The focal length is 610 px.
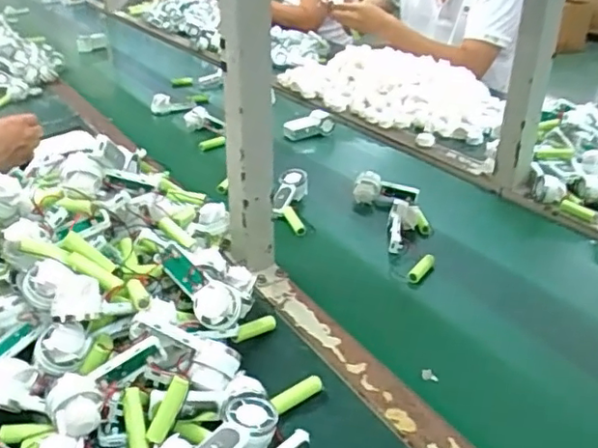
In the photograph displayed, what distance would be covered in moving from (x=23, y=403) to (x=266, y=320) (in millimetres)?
233

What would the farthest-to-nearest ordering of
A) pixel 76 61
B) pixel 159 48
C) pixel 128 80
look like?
pixel 159 48 → pixel 76 61 → pixel 128 80

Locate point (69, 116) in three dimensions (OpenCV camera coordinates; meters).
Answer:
(-0.494, -0.231, 1.313)

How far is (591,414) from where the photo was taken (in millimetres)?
559

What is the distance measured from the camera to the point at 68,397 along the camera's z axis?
1.500ft

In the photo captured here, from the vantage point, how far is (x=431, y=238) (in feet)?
2.65

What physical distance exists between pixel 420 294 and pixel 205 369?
304 millimetres

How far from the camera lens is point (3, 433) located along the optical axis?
1.583ft

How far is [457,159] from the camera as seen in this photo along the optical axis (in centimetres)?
103.4

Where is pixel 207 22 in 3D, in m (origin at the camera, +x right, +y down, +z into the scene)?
(-0.347, -0.763, 2.315)

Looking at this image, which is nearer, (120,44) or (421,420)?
(421,420)

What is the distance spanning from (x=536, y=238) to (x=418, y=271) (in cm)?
19.0

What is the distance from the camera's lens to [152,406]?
481mm

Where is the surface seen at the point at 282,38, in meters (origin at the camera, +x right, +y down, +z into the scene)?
(-0.049, -0.551, 1.810)

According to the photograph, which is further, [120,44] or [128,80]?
[120,44]

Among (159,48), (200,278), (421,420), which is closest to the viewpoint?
(421,420)

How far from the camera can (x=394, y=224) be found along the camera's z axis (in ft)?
2.62

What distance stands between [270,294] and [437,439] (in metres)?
0.26

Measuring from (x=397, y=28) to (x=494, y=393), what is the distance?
1193 mm

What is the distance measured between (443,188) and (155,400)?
2.095ft

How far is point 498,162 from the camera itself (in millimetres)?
927

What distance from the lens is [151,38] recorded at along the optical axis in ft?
7.88

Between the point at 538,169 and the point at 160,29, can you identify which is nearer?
the point at 538,169
